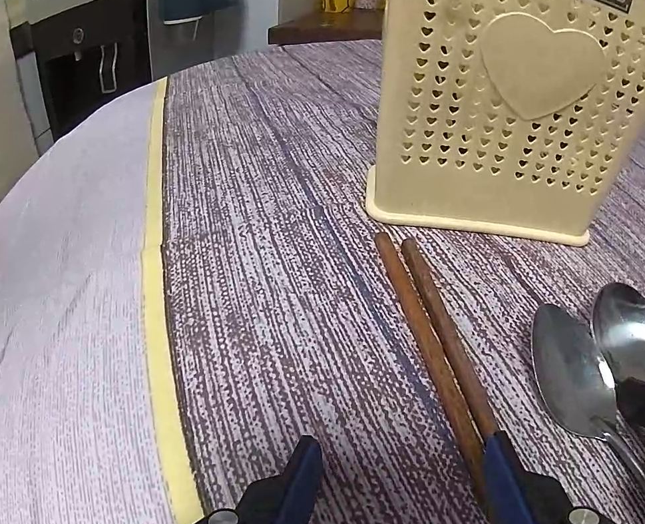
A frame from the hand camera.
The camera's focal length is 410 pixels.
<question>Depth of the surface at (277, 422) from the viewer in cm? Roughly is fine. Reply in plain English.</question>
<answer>Its depth is about 13 cm.</answer>
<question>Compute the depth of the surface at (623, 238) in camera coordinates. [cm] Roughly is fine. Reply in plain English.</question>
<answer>Roughly 21 cm from the viewpoint.</answer>
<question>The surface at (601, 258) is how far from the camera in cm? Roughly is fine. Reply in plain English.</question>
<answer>20 cm.</answer>
